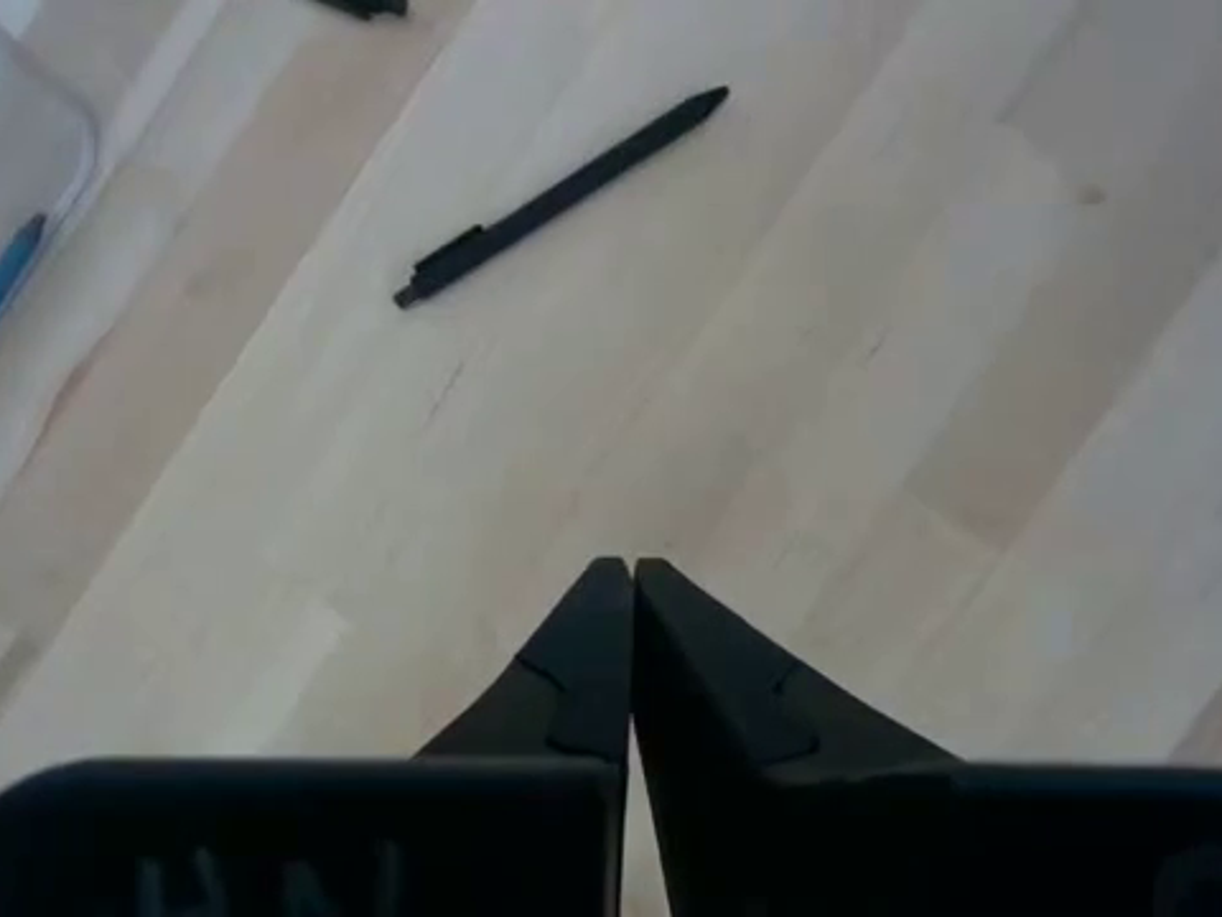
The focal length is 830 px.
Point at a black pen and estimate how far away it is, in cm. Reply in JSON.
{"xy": [482, 243], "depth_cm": 31.0}
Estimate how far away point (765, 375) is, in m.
0.309
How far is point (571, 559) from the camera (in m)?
0.314
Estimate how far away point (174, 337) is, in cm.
31.8
